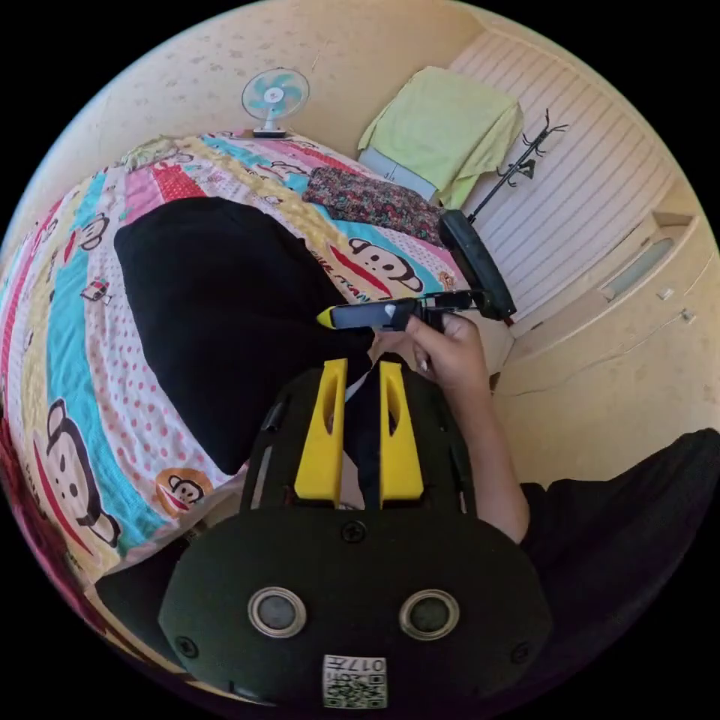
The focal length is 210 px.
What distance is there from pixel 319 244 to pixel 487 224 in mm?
1994

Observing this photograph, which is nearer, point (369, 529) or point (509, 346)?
point (369, 529)

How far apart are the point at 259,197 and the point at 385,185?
44.4 cm

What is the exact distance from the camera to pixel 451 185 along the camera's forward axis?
1.26m

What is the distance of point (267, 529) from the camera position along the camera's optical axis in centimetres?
4.4

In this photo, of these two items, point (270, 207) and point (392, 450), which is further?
point (270, 207)

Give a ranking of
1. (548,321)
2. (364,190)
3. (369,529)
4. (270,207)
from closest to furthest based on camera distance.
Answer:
1. (369,529)
2. (270,207)
3. (364,190)
4. (548,321)

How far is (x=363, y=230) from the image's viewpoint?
0.48 m

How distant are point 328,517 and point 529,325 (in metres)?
2.50

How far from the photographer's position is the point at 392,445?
76 mm

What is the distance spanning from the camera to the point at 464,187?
124.4cm

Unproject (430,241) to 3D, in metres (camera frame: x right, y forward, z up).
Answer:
(0.205, 0.570, 0.389)

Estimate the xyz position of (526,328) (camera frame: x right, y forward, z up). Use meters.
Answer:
(1.708, 1.809, 0.395)

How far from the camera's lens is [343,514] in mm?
49

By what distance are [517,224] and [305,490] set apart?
2304 mm

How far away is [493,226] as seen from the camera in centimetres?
148.7

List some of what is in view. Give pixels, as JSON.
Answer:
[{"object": "black shirt", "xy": [225, 315]}, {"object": "fan", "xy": [274, 94]}]

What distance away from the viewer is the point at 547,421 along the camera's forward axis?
633mm
